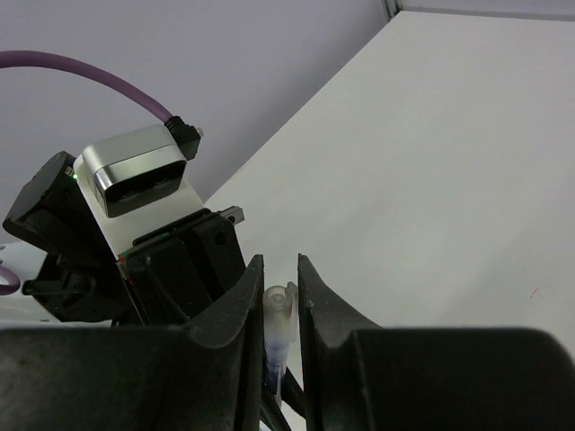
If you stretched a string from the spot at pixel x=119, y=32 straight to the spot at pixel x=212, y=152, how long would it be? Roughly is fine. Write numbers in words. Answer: Ten inches.
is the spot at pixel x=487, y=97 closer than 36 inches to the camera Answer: Yes.
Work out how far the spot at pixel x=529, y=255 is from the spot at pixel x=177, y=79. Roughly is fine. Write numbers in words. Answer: Twenty-three inches.
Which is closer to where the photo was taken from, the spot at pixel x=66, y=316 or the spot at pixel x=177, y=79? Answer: The spot at pixel x=66, y=316.
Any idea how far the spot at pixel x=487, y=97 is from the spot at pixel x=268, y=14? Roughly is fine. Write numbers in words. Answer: Sixteen inches.
